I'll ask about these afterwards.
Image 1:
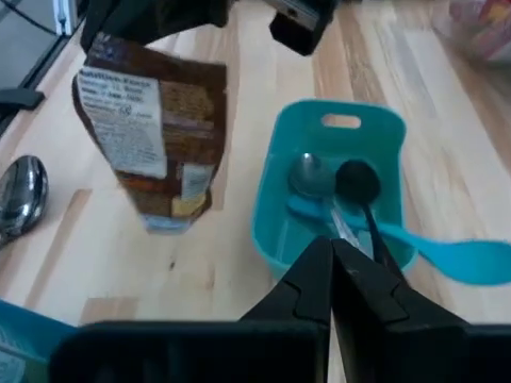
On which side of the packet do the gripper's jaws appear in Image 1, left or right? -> right
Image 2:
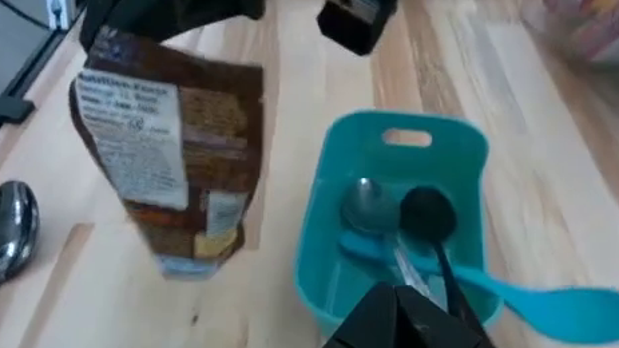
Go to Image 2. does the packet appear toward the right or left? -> left
